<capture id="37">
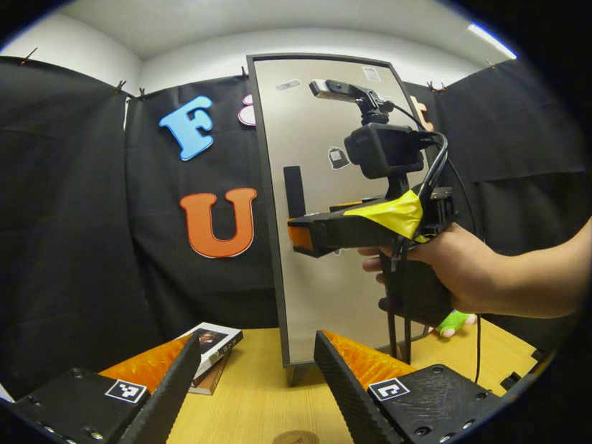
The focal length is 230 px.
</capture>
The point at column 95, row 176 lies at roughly 0.583m from the camera.
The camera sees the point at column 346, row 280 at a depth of 0.424m.
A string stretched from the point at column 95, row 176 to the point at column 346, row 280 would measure 0.895m.
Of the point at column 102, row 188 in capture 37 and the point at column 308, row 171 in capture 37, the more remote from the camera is the point at column 102, row 188 in capture 37.
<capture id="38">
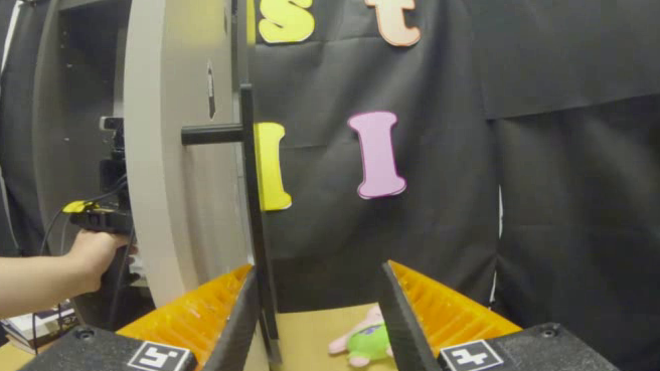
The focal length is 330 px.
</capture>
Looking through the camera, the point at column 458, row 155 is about 1.040m away.
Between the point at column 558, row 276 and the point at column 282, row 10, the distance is 1.388m.
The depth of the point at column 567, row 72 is 0.684m.
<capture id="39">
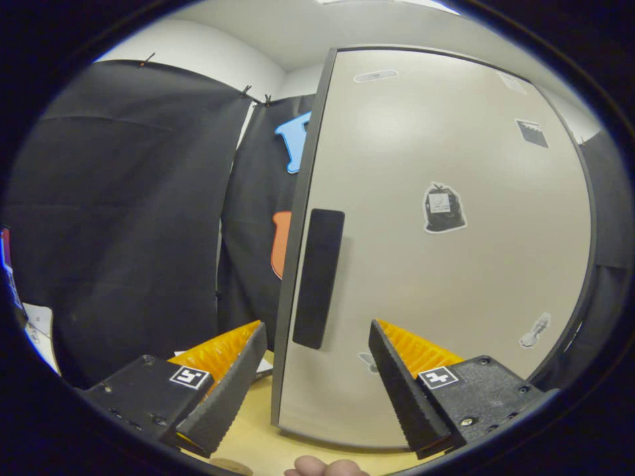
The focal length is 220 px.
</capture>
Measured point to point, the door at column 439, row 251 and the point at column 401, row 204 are 0.064m apart.
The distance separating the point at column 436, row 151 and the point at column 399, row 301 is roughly 0.181m.
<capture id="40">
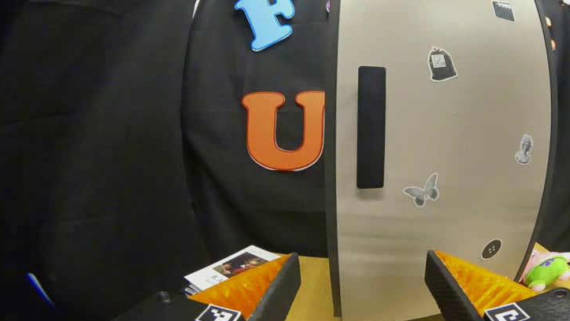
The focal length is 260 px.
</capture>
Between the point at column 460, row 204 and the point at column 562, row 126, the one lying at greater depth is the point at column 562, row 126.
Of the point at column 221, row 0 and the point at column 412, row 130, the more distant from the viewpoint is the point at column 221, row 0.
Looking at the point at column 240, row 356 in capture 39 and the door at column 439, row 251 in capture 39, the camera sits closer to the point at column 240, row 356 in capture 39.
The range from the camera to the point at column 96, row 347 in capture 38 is 0.062m.
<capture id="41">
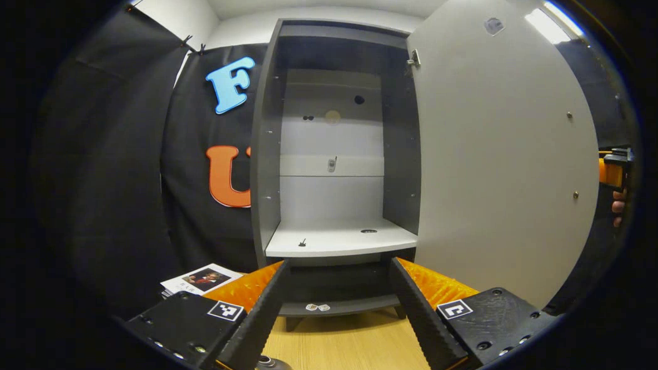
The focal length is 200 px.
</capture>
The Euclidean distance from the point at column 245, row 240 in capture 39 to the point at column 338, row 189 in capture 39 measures 0.676m.
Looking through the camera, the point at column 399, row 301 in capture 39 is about 0.193m away.
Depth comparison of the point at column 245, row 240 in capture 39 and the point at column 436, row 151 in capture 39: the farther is the point at column 245, row 240 in capture 39.
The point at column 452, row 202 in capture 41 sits 0.309m from the camera.
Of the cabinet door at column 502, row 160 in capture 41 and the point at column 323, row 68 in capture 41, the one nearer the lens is the cabinet door at column 502, row 160 in capture 41.
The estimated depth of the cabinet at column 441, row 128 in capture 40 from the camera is 0.276m.
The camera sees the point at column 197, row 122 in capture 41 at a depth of 0.737m.
